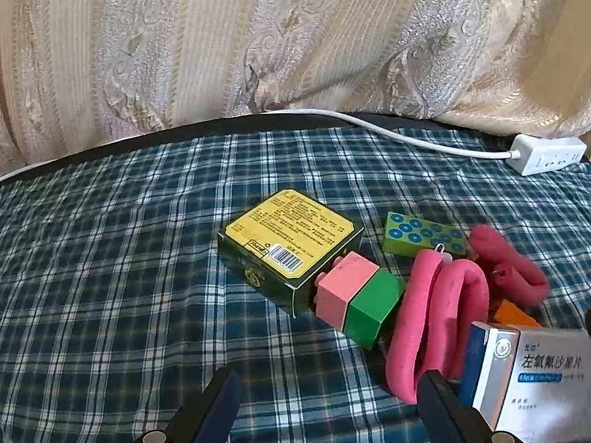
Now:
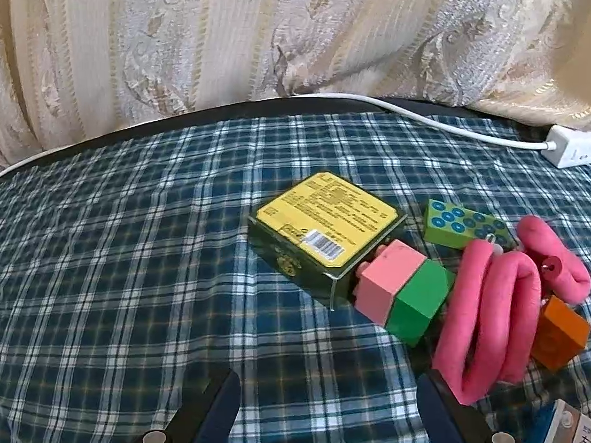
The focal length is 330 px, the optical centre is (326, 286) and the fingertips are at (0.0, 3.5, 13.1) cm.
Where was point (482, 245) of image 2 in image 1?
[430, 254]
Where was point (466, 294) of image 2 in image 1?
[415, 300]
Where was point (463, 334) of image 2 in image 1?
[412, 337]
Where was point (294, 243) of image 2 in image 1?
[258, 257]
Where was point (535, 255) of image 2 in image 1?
[485, 262]
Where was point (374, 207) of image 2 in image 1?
[333, 221]
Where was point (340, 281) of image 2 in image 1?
[299, 291]
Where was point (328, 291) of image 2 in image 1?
[290, 300]
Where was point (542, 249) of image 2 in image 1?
[492, 256]
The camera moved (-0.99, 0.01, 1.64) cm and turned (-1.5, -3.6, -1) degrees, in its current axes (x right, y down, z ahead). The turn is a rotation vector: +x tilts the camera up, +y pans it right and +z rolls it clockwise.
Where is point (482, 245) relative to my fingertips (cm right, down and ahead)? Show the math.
Match in image 1: (430, 254)
Lens distortion: too large to triangulate
Estimated depth: about 14.4 cm
Right of the camera: about 7.4 cm
Down from the camera: about -2.0 cm
From the fingertips = (right, down, depth) - fingertips = (7.4, -2.0, 14.4) - (0.0, 3.5, 13.1) = (7.4, -5.5, 1.3) cm
Would the fingertips close on that exact spot? no
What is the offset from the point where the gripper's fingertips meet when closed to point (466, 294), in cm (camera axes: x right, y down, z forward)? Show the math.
Match in image 1: (415, 300)
Lens distortion: too large to triangulate
Estimated depth: about 13.9 cm
Right of the camera: about 6.3 cm
Down from the camera: about 0.3 cm
From the fingertips = (right, down, depth) - fingertips = (6.3, 0.3, 13.9) - (0.0, 3.5, 13.1) = (6.3, -3.2, 0.8) cm
Would the fingertips close on that exact spot? no
